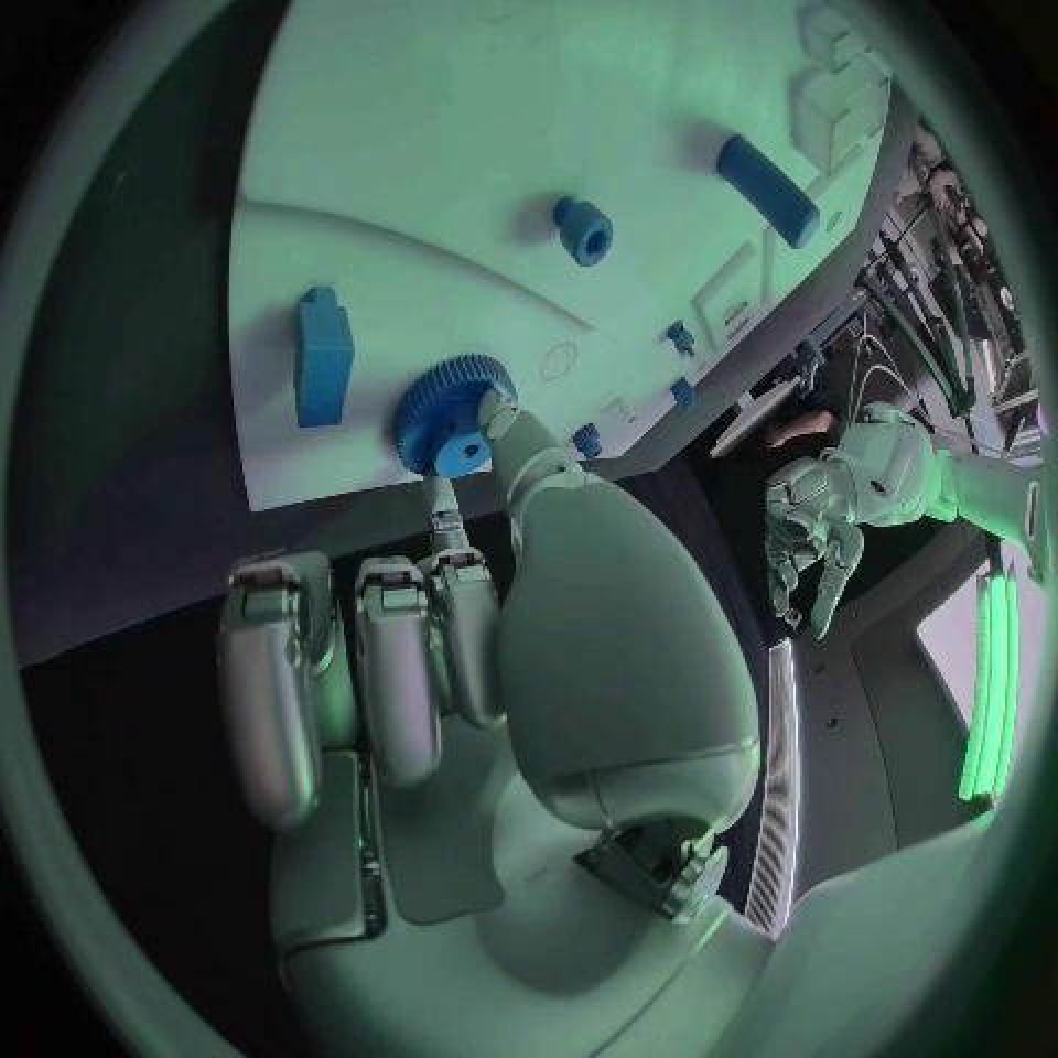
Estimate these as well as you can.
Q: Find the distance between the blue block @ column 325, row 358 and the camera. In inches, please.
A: I'd say 2.1 inches.
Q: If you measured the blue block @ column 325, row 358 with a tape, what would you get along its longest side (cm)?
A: Roughly 3.0 centimeters at its longest.
